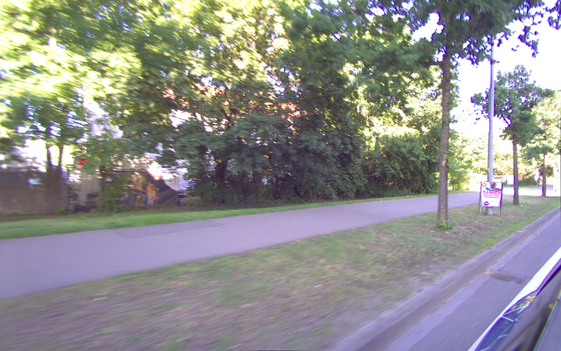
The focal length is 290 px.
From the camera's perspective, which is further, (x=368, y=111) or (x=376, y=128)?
(x=368, y=111)

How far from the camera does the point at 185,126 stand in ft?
33.5

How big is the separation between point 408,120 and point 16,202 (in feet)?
76.8

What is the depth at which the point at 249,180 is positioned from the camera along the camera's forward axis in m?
18.9

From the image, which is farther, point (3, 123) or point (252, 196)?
point (252, 196)

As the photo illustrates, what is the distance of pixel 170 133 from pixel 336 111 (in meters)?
6.72

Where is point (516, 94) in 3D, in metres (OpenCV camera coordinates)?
(11.64, -3.62, 14.09)

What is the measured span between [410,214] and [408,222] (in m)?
1.78

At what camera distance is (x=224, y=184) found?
17.1m

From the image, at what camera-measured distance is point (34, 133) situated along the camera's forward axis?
831cm

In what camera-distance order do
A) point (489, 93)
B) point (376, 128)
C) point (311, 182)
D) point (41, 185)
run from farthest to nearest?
point (376, 128)
point (311, 182)
point (489, 93)
point (41, 185)

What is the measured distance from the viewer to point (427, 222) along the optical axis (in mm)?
8417

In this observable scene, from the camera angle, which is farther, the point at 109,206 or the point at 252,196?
the point at 252,196

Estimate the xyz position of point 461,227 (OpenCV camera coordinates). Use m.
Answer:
(4.65, 1.34, 7.30)

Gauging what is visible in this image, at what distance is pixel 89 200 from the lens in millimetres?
15144

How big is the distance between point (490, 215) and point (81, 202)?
18074mm

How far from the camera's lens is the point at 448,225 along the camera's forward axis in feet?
23.7

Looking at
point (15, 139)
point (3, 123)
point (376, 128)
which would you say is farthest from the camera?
point (376, 128)

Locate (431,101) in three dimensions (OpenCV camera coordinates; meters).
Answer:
(9.97, -4.38, 18.66)

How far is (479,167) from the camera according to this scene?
5453 cm

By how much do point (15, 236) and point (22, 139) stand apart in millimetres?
6198

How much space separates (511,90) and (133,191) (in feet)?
61.4

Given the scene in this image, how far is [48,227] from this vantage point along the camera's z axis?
6.07 metres
